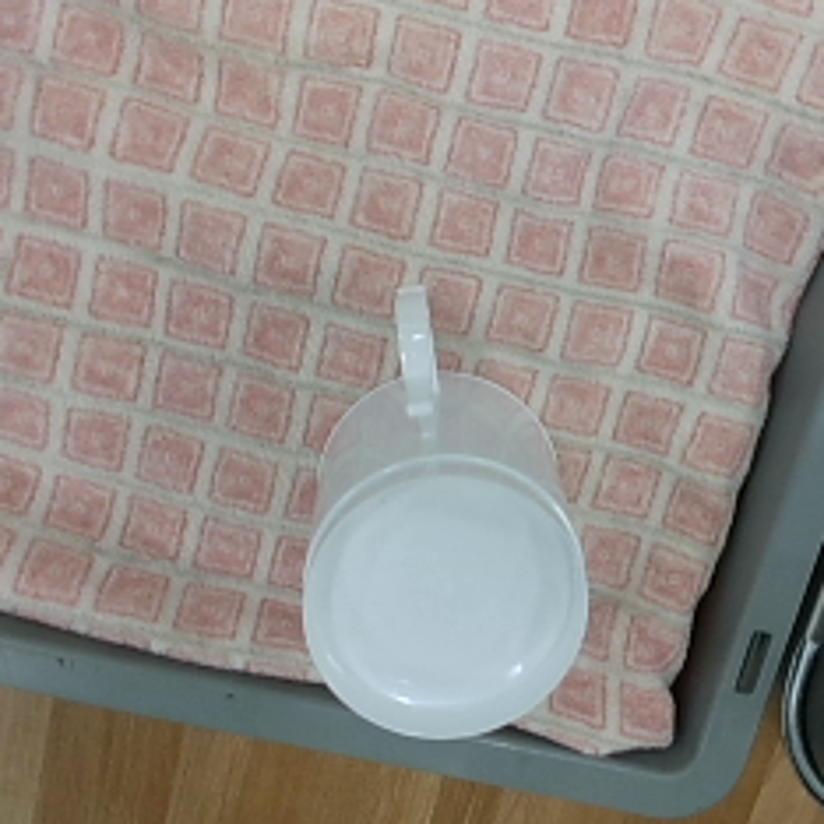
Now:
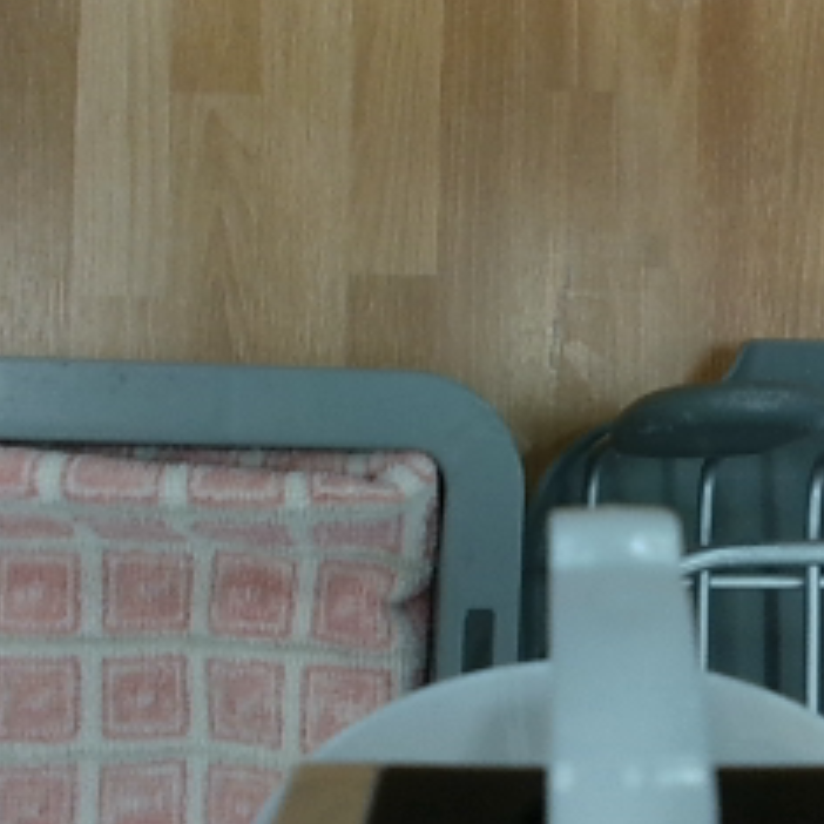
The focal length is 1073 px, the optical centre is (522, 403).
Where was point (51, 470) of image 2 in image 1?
out of view
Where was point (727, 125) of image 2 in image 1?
out of view
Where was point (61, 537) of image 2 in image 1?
out of view
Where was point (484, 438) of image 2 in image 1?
out of view
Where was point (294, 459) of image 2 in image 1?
out of view
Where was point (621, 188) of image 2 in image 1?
out of view
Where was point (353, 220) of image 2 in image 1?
out of view
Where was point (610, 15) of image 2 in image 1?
out of view
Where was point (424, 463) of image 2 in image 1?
out of view
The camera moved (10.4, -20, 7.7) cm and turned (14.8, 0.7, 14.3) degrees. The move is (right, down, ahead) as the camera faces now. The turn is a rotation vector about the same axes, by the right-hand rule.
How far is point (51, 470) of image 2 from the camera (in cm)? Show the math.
Same point in image 1: out of view, so can't triangulate
Depth ≈ 20.3 cm
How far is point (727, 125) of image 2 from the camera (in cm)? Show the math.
Same point in image 1: out of view, so can't triangulate
Depth ≈ 34.2 cm
